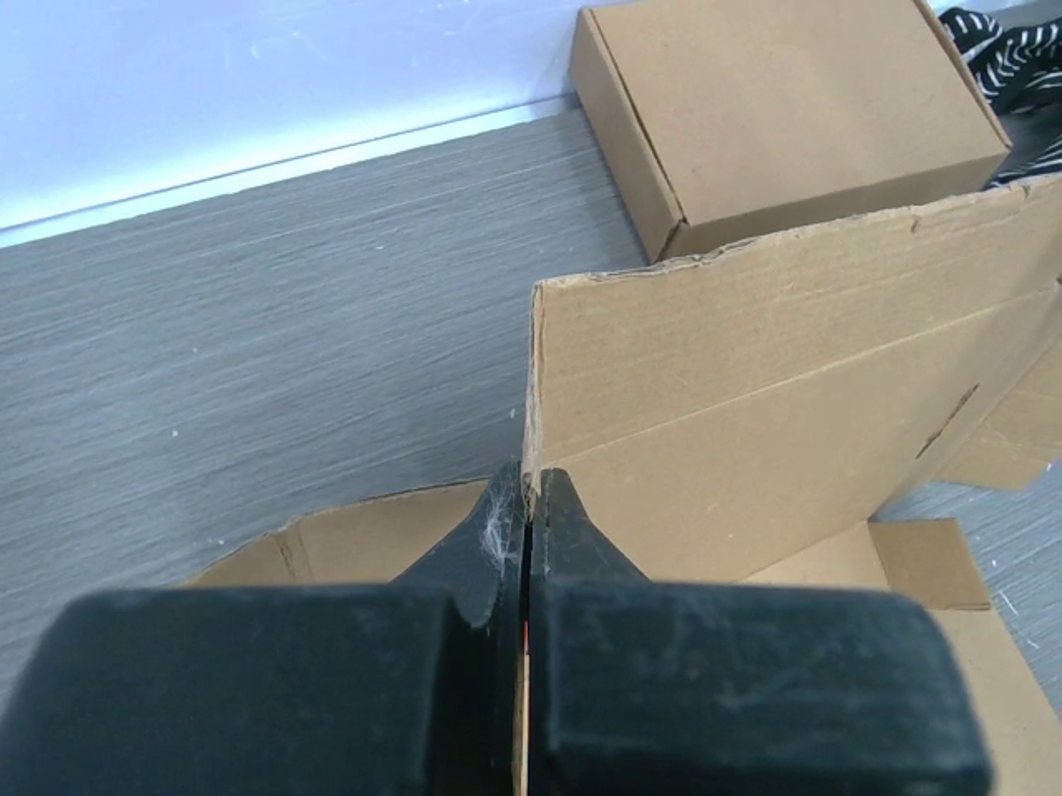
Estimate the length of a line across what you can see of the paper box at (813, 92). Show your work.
True size ≈ 27.5 cm
Opposite edges: (600, 140), (959, 60)
Size in the image = √((959 - 600)² + (140 - 60)²) = 368 px
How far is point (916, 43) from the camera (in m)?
0.472
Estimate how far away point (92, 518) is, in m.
0.363
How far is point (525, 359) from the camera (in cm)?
42.4
